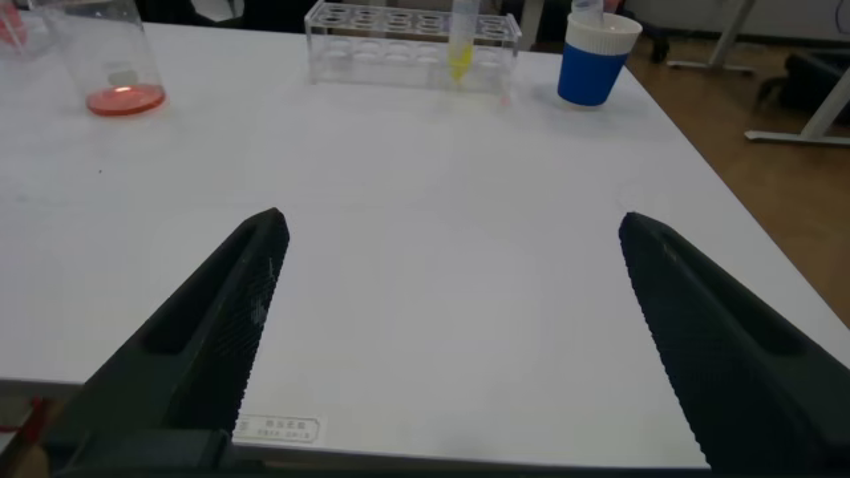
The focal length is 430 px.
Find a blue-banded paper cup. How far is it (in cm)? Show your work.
Location: (598, 48)
Edges: (563, 54), (623, 63)
Size in pixels = sqrt((623 - 563)^2 + (63 - 54)^2) = 61 px
Physical size: about 6.5 cm
Depth = focal length * physical size / size in pixels = 430 * 6.5 / 61 = 45.8 cm
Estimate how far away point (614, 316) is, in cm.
28.2
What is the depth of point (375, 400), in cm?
22.9
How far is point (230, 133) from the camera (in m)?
0.42
